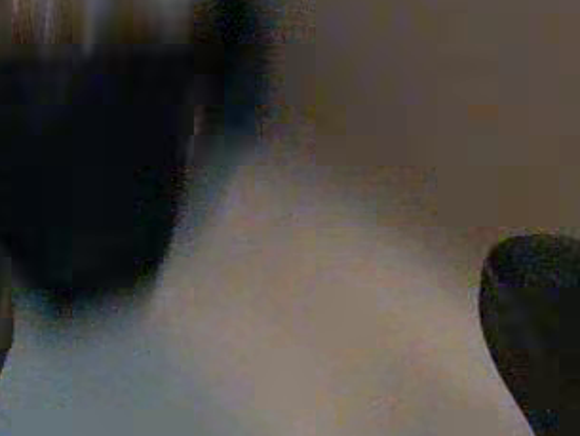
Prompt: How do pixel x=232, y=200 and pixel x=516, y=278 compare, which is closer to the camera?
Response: pixel x=516, y=278

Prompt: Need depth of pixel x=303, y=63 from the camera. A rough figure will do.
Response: 90 centimetres

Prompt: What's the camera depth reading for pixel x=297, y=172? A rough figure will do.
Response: 91 centimetres

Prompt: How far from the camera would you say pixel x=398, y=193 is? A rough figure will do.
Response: 89 centimetres

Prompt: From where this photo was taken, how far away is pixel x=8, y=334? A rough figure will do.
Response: 10 centimetres

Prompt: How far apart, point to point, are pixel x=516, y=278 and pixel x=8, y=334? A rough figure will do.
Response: 7 centimetres

